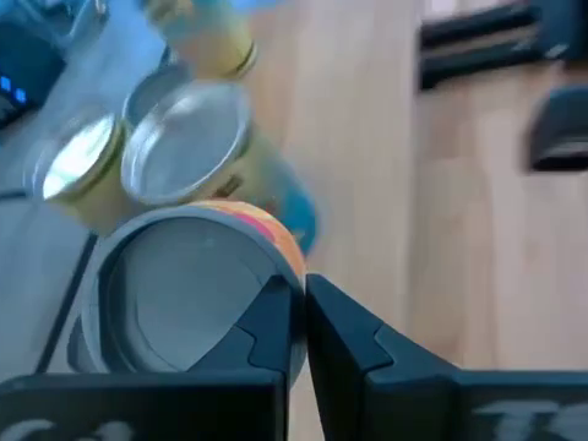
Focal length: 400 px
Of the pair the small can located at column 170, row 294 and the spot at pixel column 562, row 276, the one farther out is the spot at pixel column 562, row 276.
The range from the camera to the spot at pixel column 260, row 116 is 31.2 centimeters.
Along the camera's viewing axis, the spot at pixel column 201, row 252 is 11.4 centimeters out.
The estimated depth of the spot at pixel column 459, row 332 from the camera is 32.6 centimeters.
